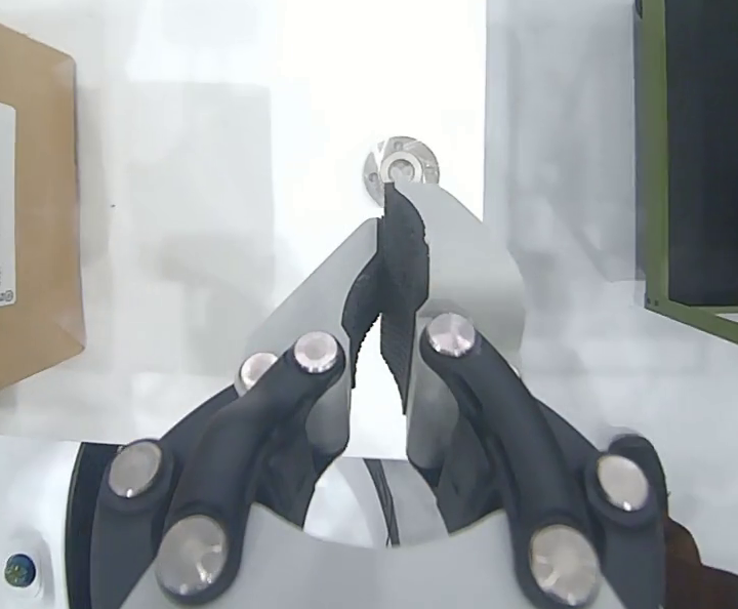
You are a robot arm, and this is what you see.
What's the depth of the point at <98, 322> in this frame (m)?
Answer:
0.402 meters.
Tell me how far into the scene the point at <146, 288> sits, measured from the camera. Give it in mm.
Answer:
393 millimeters.
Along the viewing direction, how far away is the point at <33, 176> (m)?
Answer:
0.331 meters.
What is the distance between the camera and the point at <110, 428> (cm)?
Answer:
41.6 centimeters.
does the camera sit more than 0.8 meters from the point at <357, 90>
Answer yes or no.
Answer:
No.
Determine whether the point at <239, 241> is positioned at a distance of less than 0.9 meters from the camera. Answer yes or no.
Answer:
Yes.
